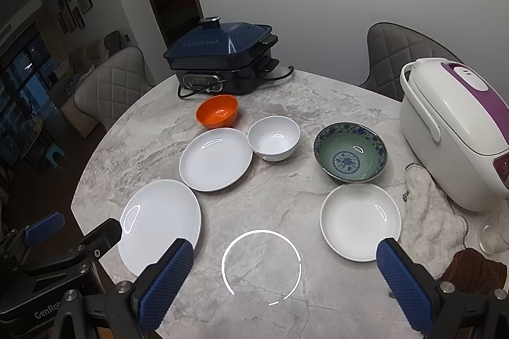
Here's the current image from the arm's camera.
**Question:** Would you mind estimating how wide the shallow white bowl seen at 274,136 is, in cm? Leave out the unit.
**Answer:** 10.9

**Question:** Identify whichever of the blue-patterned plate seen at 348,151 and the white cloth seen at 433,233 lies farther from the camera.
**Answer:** blue-patterned plate

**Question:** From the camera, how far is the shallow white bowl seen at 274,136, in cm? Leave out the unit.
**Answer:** 50.0

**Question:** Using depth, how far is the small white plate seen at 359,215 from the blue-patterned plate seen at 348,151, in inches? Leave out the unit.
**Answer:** 5.6

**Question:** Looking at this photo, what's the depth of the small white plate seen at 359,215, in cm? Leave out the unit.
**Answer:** 38.7

